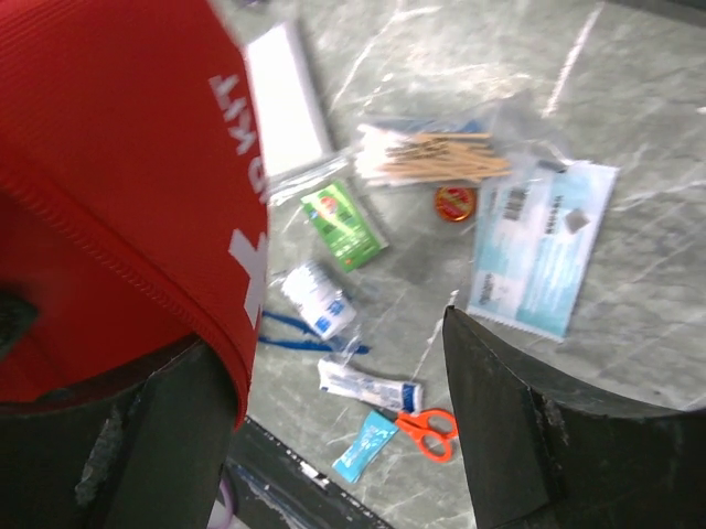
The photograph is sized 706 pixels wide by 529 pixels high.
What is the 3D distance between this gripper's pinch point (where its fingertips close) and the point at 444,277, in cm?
15.6

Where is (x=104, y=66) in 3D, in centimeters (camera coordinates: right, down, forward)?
(-5.3, -4.0, 8.9)

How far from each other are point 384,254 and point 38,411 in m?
0.260

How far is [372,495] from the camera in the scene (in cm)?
36.2

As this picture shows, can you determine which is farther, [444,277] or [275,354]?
[275,354]

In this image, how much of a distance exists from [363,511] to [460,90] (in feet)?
1.119

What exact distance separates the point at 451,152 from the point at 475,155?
0.047 feet

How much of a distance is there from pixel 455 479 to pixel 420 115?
26.3 centimetres

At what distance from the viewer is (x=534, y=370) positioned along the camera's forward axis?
0.291ft

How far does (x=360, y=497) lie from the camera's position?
0.369m

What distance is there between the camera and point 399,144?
271mm

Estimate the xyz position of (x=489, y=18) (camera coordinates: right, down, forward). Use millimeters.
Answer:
(74, -141, 247)

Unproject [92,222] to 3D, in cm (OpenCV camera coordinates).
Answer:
(-5.2, -0.8, 8.3)

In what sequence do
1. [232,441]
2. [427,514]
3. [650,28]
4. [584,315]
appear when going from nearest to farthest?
[650,28], [584,315], [427,514], [232,441]

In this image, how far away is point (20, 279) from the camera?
12.3 centimetres

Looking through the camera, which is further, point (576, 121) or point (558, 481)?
point (576, 121)

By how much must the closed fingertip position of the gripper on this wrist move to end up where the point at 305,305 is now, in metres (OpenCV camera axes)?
(-0.035, 0.013, 0.162)

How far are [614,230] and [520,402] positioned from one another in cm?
20.7

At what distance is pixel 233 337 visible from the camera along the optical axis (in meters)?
0.112

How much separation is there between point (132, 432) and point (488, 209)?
23.5 cm

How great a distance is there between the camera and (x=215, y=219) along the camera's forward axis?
0.367 feet

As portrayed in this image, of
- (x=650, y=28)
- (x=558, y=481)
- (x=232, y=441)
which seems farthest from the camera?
(x=232, y=441)

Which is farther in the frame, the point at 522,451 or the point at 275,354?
the point at 275,354

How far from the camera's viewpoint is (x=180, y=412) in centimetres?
9.1

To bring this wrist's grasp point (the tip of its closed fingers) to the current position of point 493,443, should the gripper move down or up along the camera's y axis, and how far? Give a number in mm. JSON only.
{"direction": "down", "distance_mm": 19}

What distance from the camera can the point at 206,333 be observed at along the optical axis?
104 millimetres

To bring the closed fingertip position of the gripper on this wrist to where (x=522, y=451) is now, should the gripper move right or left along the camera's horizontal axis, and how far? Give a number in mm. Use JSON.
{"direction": "right", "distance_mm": 33}
